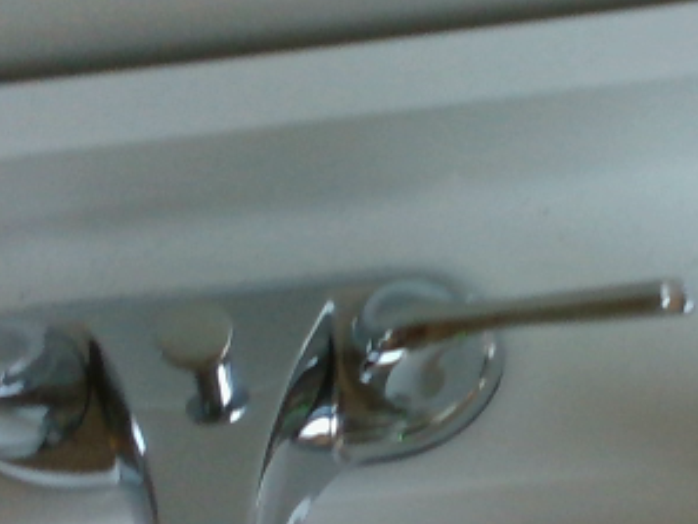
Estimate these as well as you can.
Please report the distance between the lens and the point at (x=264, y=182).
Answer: Roughly 36.7 centimeters
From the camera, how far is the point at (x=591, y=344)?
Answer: Roughly 36.8 centimeters
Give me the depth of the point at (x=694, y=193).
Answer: Roughly 37.2 centimeters
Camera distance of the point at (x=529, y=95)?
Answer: Roughly 33.4 centimeters
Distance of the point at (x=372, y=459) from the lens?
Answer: Roughly 36.4 centimeters
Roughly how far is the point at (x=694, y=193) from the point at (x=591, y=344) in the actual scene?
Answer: Roughly 4.9 centimeters
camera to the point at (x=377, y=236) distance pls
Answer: Roughly 37.7 centimeters
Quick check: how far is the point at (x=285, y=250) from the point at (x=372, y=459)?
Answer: Roughly 6.0 centimeters
